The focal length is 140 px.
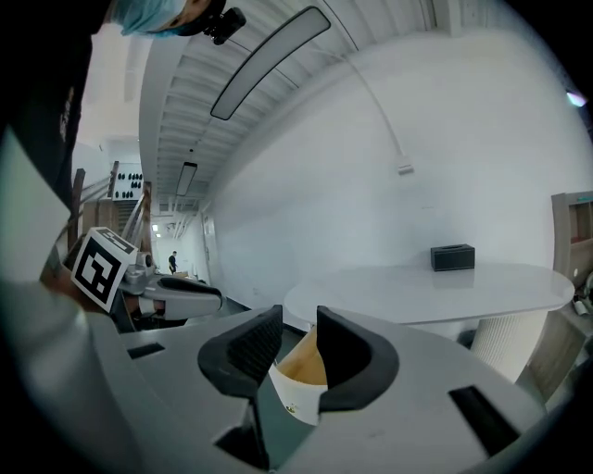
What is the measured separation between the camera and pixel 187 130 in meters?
1.292

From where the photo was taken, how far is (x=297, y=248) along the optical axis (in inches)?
48.21

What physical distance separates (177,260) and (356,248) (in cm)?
607.2

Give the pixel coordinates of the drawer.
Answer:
(301,375)

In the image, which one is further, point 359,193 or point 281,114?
point 281,114

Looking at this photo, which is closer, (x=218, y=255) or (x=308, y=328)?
(x=308, y=328)

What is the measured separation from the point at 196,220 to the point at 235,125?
3281 mm

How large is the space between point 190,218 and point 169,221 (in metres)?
0.891

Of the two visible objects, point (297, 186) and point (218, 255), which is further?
point (218, 255)

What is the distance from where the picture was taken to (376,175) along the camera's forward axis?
77.2cm

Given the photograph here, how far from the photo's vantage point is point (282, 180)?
1288 millimetres

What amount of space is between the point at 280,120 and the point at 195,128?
1.205 m

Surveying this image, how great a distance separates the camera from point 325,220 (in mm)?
1031

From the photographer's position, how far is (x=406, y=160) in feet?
2.054

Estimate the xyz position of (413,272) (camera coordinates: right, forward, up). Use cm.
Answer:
(58.0, 58.1, -17.2)

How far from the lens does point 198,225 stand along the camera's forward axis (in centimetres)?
352.9

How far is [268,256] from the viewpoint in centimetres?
149.7

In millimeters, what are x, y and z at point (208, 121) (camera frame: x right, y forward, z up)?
(-1182, 1301, 1520)
